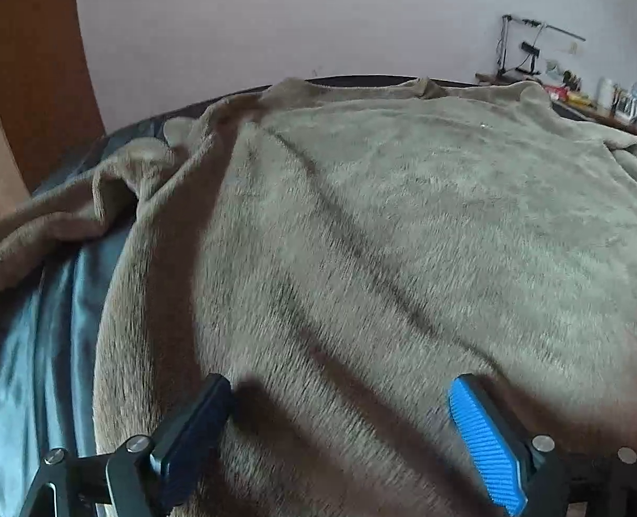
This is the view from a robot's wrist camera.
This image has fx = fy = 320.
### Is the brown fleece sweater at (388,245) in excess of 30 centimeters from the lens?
no

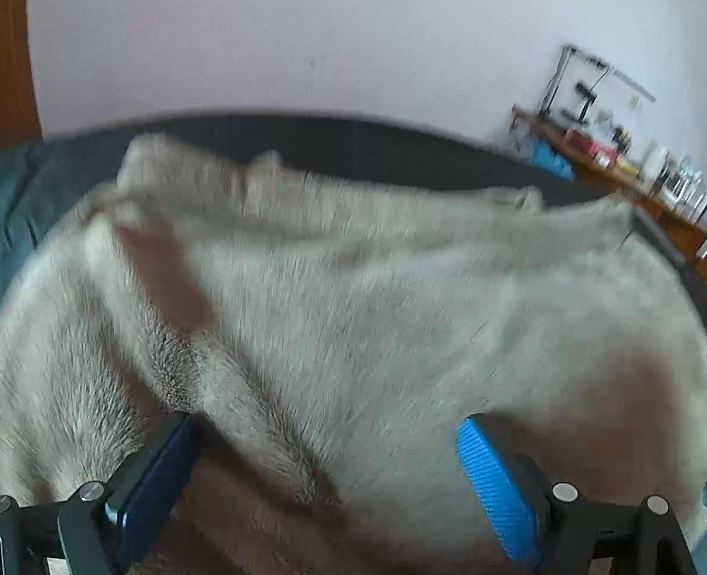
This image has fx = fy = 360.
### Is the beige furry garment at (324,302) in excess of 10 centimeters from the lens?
yes

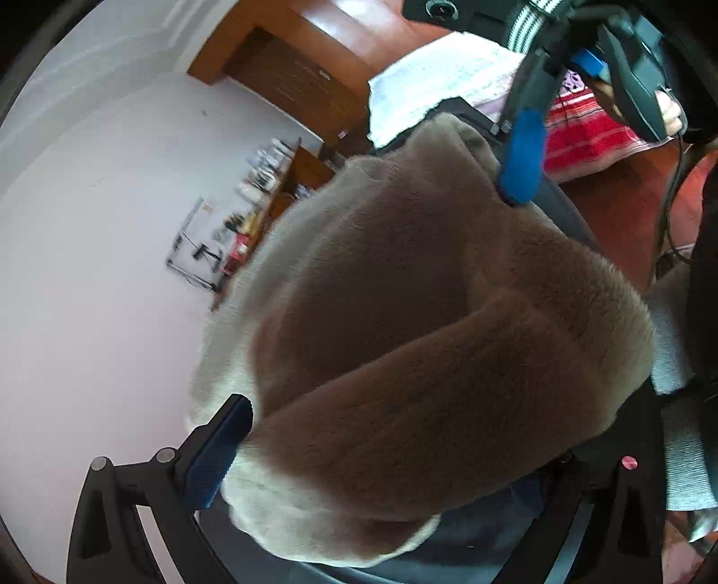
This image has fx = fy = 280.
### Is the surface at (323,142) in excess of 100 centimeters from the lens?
yes

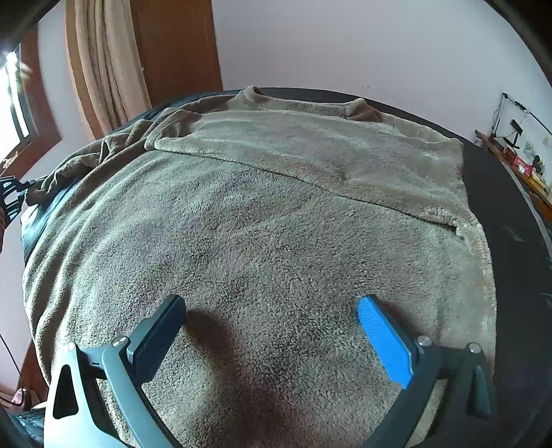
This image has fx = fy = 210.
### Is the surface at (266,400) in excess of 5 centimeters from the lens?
yes

